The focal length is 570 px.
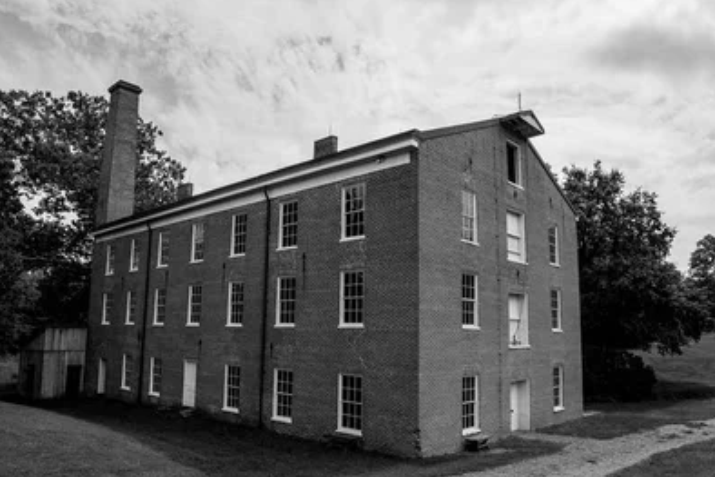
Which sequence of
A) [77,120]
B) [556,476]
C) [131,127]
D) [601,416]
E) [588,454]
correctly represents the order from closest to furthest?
[556,476]
[588,454]
[601,416]
[131,127]
[77,120]

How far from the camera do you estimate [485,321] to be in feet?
66.8

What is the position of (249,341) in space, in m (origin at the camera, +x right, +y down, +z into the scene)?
(-4.36, 4.18, 22.97)

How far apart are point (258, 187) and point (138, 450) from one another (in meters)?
10.9

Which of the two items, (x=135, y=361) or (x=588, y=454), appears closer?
(x=588, y=454)

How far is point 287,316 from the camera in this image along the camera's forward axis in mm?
21622

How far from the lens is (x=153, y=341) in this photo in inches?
1145

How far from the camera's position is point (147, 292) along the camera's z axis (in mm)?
30336

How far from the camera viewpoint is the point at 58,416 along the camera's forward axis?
23.8m

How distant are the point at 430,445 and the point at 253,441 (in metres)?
6.33

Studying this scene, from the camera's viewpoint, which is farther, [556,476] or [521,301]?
[521,301]

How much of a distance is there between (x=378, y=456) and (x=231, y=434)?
643 cm

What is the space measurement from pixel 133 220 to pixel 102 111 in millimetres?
18317

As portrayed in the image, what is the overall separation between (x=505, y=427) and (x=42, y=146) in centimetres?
3212

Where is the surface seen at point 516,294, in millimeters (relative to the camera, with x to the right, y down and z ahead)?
(6225, 2220, 22588)

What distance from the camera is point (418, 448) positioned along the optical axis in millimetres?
16586

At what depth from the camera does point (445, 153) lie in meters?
19.4

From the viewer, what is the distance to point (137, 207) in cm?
4395

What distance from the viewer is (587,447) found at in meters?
19.3

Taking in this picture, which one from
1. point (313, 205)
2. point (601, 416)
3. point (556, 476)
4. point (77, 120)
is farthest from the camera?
point (77, 120)

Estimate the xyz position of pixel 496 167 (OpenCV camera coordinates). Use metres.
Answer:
(5.29, -2.69, 22.02)

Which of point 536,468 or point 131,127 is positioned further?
point 131,127

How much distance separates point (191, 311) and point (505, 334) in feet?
47.3
